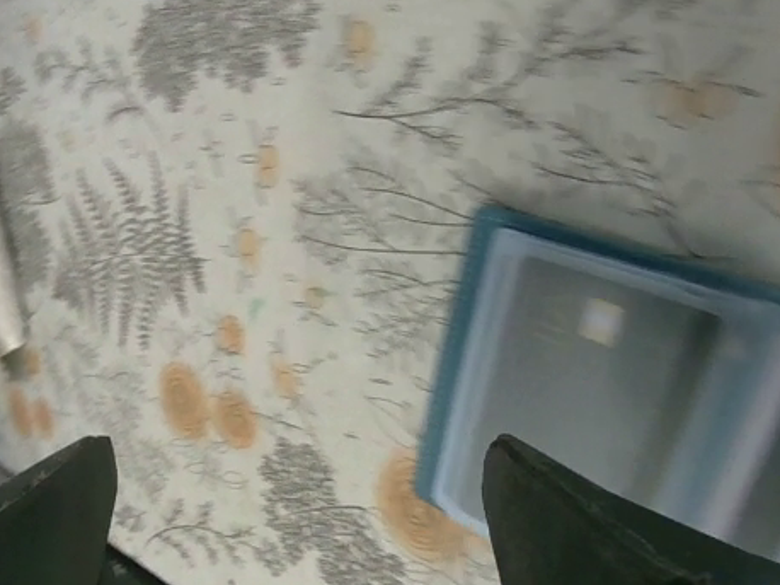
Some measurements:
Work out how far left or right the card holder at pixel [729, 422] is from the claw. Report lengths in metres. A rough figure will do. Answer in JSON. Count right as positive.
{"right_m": 0.10}
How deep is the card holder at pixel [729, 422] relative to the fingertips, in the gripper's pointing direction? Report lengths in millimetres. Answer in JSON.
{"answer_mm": 20}
